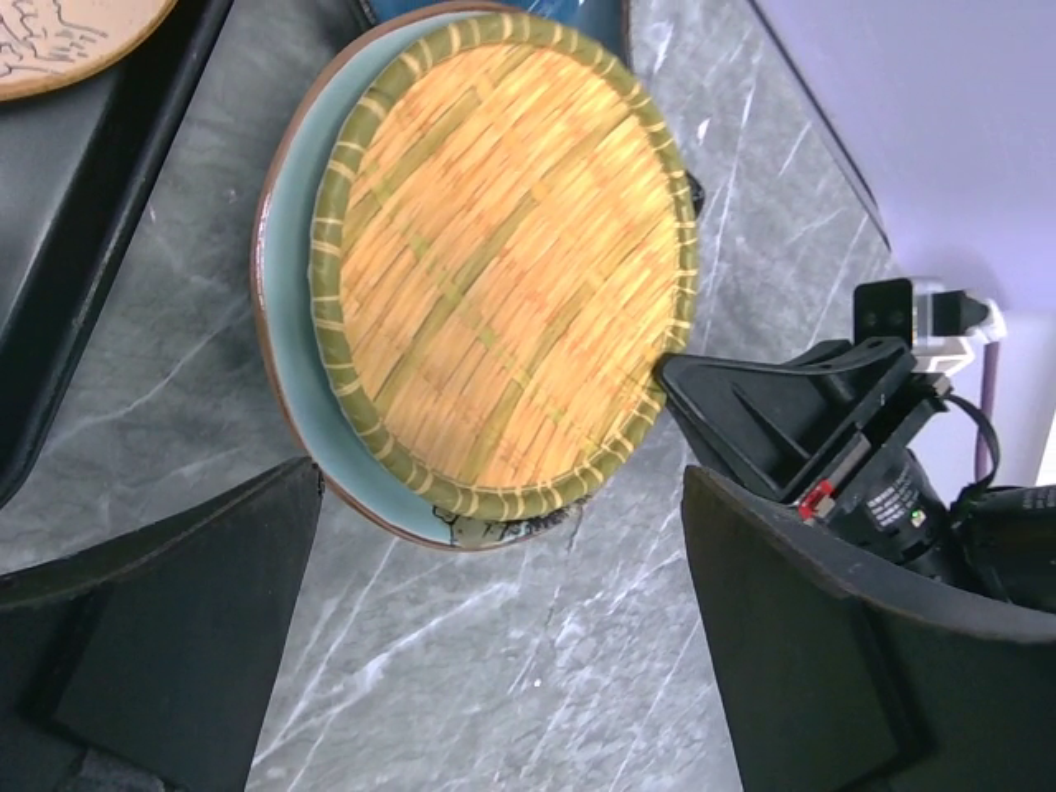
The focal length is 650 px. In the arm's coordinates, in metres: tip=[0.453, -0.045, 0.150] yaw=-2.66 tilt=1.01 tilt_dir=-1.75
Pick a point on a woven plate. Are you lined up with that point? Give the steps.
Woven plate: pixel (504, 273)
Going straight down, the gripper lands at: (355, 433)
Offset right in the image ≈ 0.066 m
Offset up in the image ≈ 0.050 m
Image right, in the arm's axes = (cos(yaw), sin(yaw)) = (cos(-2.66), sin(-2.66)) = (-0.886, -0.463)
Image up, in the arm's axes = (-sin(yaw), cos(yaw)) = (0.463, -0.886)
Move = offset right * image right + offset up * image up = 0.066 * (-0.886, -0.463) + 0.050 * (0.463, -0.886) = (-0.035, -0.075) m
Target = tip + move = (0.453, -0.045) + (-0.035, -0.075) = (0.418, -0.120) m
Length of the move = sqrt((-0.035)^2 + (-0.075)^2) = 0.083 m
Lined up (within 0.02 m)? 0.083 >= 0.02, so no
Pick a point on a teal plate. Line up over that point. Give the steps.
Teal plate: pixel (297, 363)
Going straight down, the gripper lands at: (355, 433)
Offset right in the image ≈ -0.015 m
Offset up in the image ≈ 0.021 m
Image right, in the arm's axes = (cos(yaw), sin(yaw)) = (cos(-2.66), sin(-2.66)) = (-0.886, -0.463)
Image up, in the arm's axes = (-sin(yaw), cos(yaw)) = (0.463, -0.886)
Move = offset right * image right + offset up * image up = -0.015 * (-0.886, -0.463) + 0.021 * (0.463, -0.886) = (0.023, -0.012) m
Target = tip + move = (0.453, -0.045) + (0.023, -0.012) = (0.476, -0.057) m
Length of the move = sqrt(0.023^2 + (-0.012)^2) = 0.026 m
Lined up already (within 0.02 m)? 0.026 >= 0.02, so no
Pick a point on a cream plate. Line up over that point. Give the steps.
Cream plate: pixel (66, 33)
Going straight down, the gripper lands at: (355, 433)
Offset right in the image ≈ -0.058 m
Offset up in the image ≈ 0.111 m
Image right, in the arm's axes = (cos(yaw), sin(yaw)) = (cos(-2.66), sin(-2.66)) = (-0.886, -0.463)
Image up, in the arm's axes = (-sin(yaw), cos(yaw)) = (0.463, -0.886)
Move = offset right * image right + offset up * image up = -0.058 * (-0.886, -0.463) + 0.111 * (0.463, -0.886) = (0.103, -0.071) m
Target = tip + move = (0.453, -0.045) + (0.103, -0.071) = (0.556, -0.116) m
Length of the move = sqrt(0.103^2 + (-0.071)^2) = 0.125 m
Lined up already (within 0.02 m)? 0.125 >= 0.02, so no
